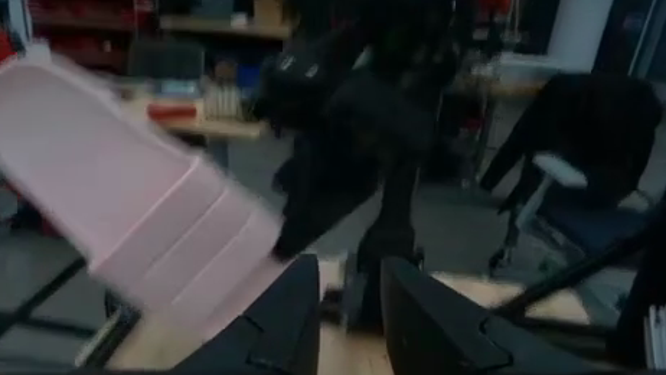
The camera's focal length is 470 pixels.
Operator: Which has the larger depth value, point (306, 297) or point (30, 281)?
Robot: point (30, 281)
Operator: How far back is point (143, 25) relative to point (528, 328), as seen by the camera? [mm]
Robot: around 4230 millimetres
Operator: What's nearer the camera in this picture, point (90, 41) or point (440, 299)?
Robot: point (440, 299)
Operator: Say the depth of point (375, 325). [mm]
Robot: around 726 millimetres
